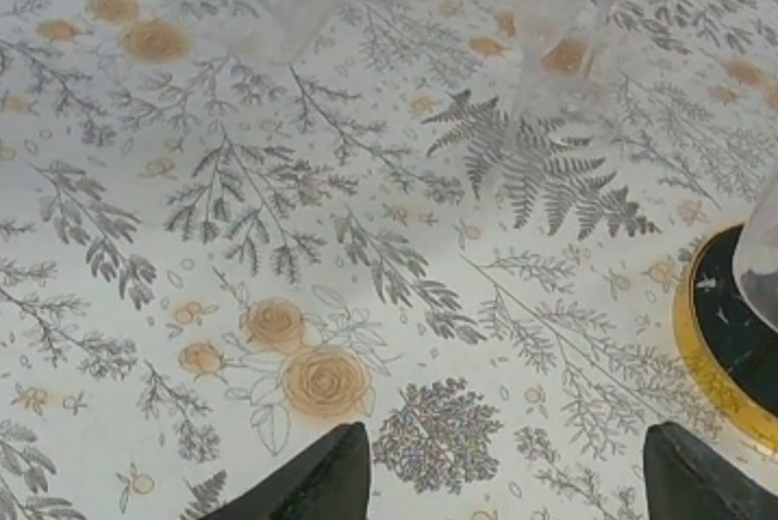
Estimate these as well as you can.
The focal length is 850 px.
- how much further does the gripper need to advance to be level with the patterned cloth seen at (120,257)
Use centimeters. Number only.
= 21.3
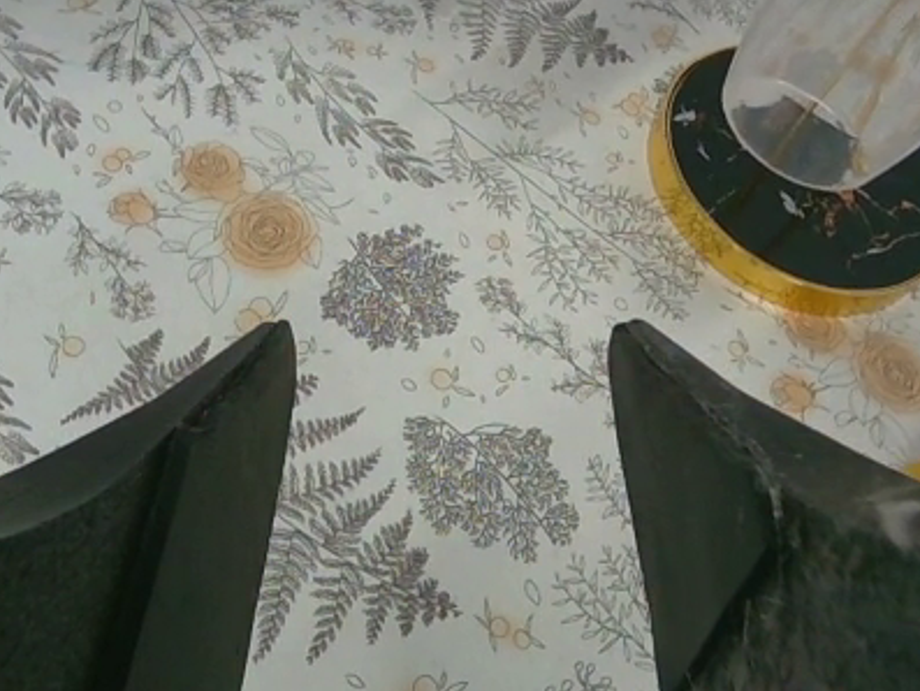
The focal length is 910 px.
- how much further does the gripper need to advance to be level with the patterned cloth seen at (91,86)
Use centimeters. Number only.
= 23.2
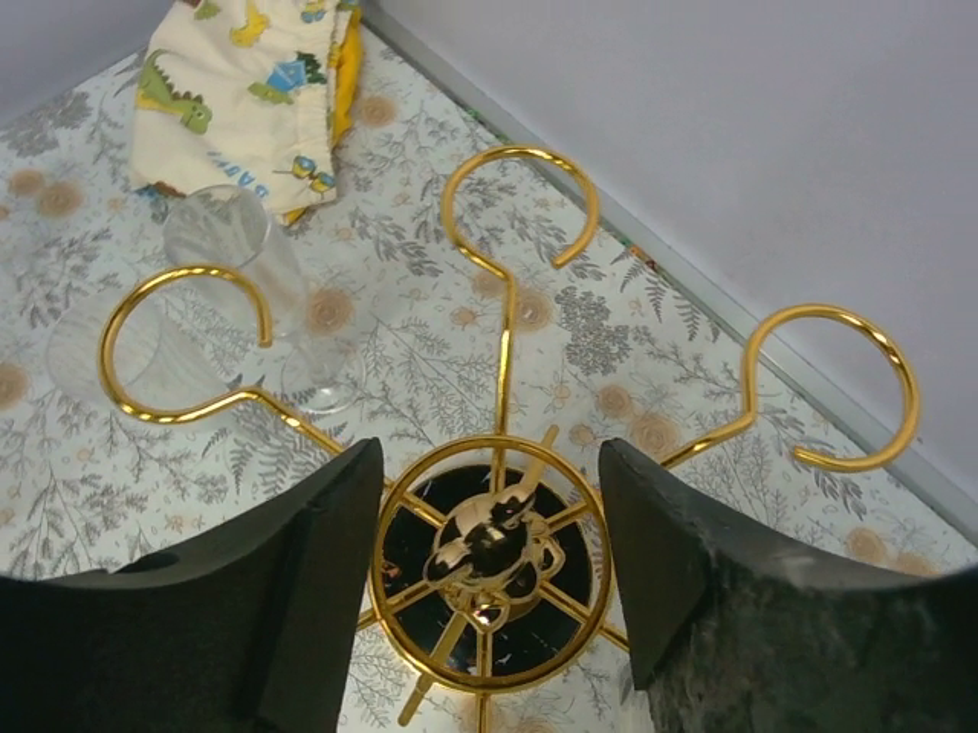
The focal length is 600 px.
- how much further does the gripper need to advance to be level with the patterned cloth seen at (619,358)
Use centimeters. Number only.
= 24.8
